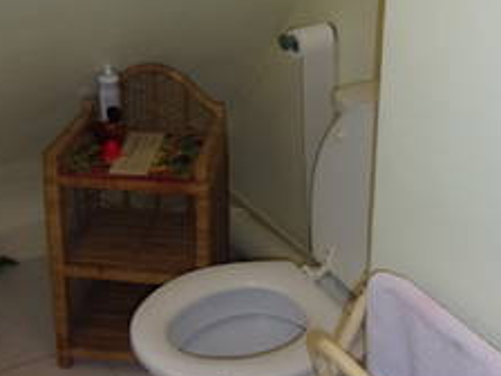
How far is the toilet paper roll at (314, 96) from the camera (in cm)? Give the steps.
Endpoints: (279, 35), (309, 192)
Real size ≈ 37.3 cm
Size in the image = √((309 - 279)² + (192 - 35)²) = 160 px
Focal length ≈ 870 px
Distance from the camera = focal length · real size / size in the image = 870 · 37.3 / 160 = 202.8 cm
